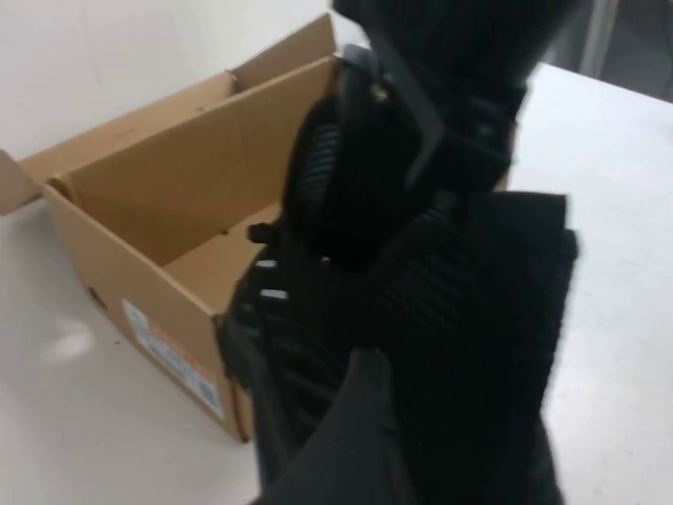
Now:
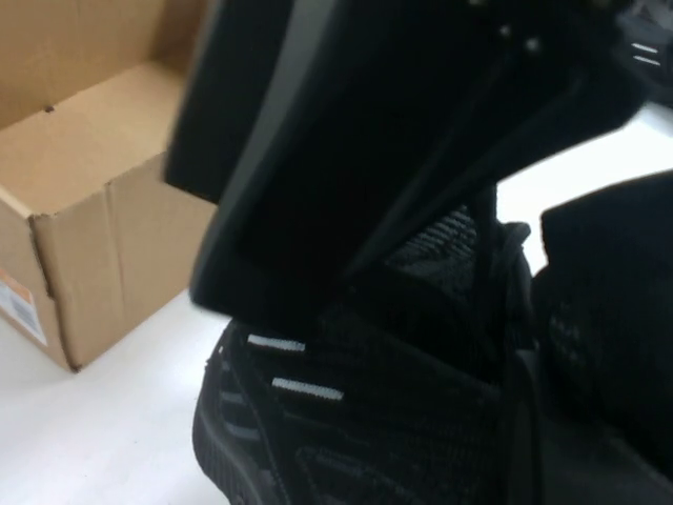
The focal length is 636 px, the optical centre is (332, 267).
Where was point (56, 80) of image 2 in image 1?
[231, 207]
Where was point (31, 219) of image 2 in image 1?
[215, 318]
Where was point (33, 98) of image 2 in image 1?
[213, 226]
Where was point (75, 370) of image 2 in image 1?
[245, 441]
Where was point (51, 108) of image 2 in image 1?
[226, 232]
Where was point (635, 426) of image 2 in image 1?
on the gripper
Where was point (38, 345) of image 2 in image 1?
[217, 420]
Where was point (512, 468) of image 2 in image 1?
on the gripper
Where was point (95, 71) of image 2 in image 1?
[261, 197]
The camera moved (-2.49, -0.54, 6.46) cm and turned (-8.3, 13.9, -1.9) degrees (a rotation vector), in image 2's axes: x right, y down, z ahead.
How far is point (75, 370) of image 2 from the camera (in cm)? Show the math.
In image 1: (245, 441)
Lens distortion: small
Corrected for the turn = (245, 441) rotated by (8.3, -13.9, 1.9) degrees = (79, 347)
Parallax in y = 347 - 370 = -23 px
Pixels from centre = 347 - 267 = 80 px
Depth = (focal length × move down - pixels from centre × move ahead) / parallax = (636 × (-0.54) - 80 × 6.46) / (-23) = (-343.44 - 516.8) / (-23) = -860.24 / (-23) = 37.4 cm
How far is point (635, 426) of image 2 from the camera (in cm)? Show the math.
In image 1: it moves with the camera, so can't triangulate
Depth ≈ 9.3 cm
